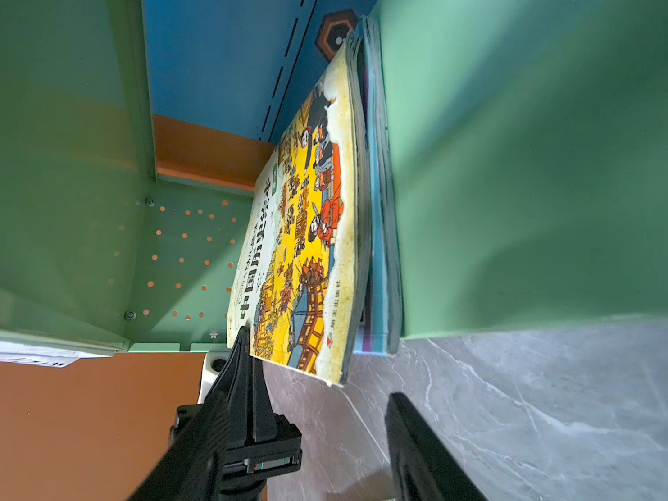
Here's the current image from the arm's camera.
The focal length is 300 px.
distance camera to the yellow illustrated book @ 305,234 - 203 mm.
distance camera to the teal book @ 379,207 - 155 mm.
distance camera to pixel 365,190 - 162 mm.
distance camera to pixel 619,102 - 81 mm.
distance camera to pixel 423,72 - 146 mm.
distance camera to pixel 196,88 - 303 mm.
